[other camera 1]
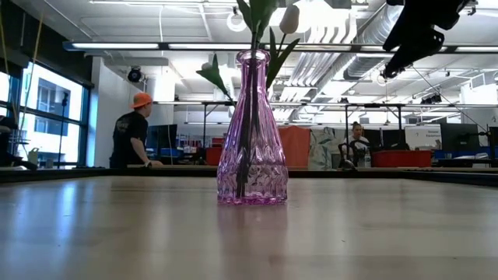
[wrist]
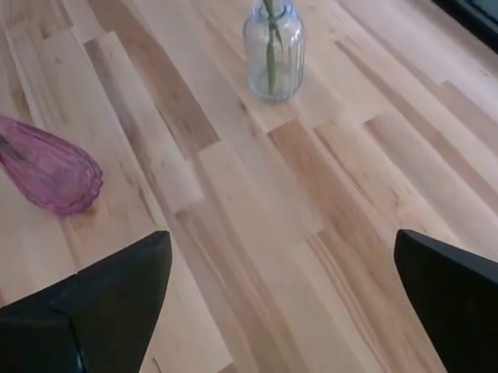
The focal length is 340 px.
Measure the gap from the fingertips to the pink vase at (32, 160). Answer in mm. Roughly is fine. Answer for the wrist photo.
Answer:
269 millimetres.
